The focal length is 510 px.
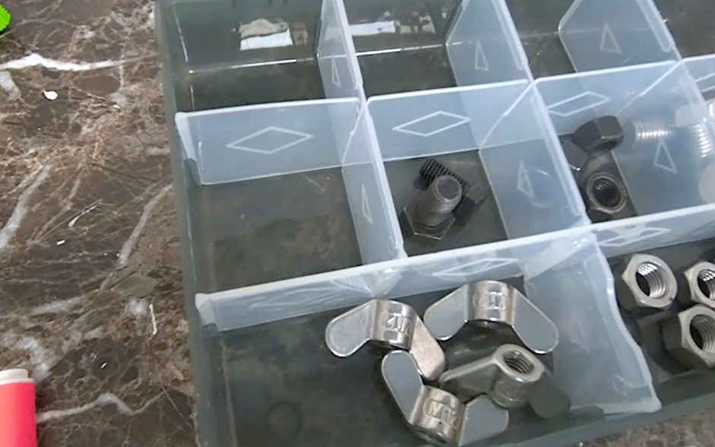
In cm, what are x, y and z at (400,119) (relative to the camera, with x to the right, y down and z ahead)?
(1.8, -4.2, 22.1)

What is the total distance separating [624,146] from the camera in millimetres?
271

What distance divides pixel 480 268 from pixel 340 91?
0.305ft

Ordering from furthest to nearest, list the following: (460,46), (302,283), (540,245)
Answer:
(460,46) → (540,245) → (302,283)

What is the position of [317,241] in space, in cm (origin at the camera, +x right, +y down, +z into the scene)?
(-1.9, 0.8, 23.8)

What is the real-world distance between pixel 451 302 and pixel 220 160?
0.116 m

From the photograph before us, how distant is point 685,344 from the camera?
0.777 ft

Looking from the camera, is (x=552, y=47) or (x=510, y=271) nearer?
(x=510, y=271)

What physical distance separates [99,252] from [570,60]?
0.267m

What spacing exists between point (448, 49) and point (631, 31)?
3.41 inches

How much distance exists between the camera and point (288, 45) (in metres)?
0.257

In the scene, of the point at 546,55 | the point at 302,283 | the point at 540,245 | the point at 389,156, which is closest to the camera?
the point at 302,283

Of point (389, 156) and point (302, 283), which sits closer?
point (302, 283)

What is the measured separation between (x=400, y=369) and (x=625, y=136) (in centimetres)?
16.2

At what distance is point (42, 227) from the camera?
22.0 centimetres

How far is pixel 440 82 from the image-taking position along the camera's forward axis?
27.9 cm

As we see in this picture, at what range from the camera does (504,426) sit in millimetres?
213

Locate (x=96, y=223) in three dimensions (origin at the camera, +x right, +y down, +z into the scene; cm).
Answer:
(-11.9, 0.0, 22.5)

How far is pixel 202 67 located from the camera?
0.835ft

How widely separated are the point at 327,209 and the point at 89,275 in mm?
110

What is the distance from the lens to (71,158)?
0.233m

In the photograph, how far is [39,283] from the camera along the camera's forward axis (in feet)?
0.696

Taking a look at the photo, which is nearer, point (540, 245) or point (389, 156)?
point (540, 245)
